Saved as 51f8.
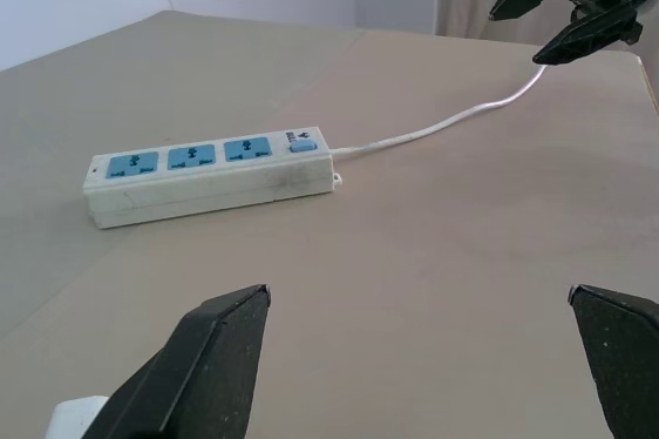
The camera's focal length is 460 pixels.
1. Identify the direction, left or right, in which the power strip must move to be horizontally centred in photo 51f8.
right
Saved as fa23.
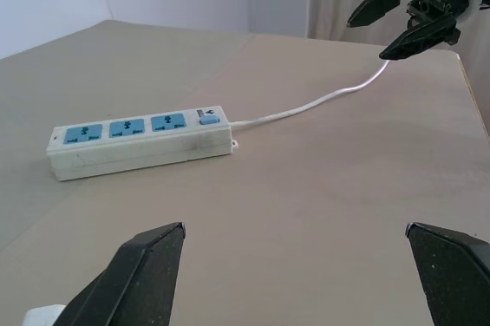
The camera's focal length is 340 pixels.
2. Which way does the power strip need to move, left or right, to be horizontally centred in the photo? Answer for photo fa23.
right
